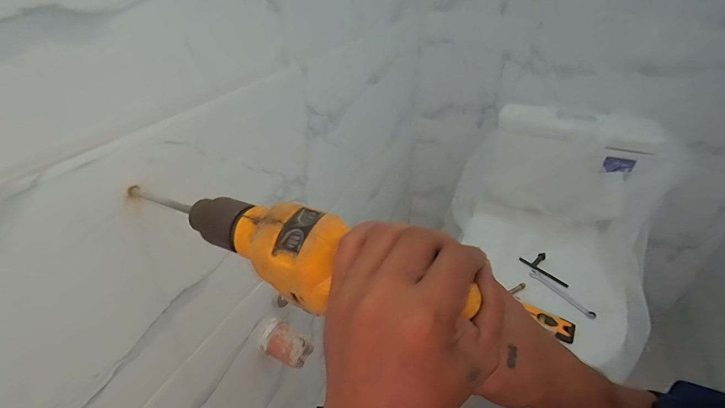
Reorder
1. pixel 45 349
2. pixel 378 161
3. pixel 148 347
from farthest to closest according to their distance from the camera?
pixel 378 161 → pixel 148 347 → pixel 45 349

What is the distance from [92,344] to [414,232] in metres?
0.345

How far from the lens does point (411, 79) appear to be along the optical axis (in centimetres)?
103.5

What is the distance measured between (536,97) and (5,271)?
107.5 cm

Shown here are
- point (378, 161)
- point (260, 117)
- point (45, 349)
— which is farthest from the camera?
point (378, 161)

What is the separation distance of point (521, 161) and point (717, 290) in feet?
2.204

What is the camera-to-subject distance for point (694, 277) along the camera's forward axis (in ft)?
3.211

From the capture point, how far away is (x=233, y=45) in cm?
39.5

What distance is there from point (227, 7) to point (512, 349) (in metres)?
0.419

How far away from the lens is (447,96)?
1.006 metres

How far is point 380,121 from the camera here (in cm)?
115.3

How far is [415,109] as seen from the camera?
1.080 meters

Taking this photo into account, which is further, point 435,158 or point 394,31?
point 435,158

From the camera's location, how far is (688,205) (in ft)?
2.815

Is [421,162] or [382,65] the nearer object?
[382,65]

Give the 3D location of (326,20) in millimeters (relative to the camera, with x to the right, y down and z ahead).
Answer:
(-108, -558, 1053)

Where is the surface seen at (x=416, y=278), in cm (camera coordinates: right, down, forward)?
(2.8, 3.8, 17.8)

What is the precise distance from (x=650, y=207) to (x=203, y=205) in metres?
1.053

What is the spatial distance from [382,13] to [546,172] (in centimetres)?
62.5

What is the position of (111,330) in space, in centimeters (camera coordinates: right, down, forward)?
(-25.5, 12.9, 35.2)

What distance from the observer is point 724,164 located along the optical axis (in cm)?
77.2

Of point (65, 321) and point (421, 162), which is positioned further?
point (421, 162)

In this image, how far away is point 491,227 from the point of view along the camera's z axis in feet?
2.813
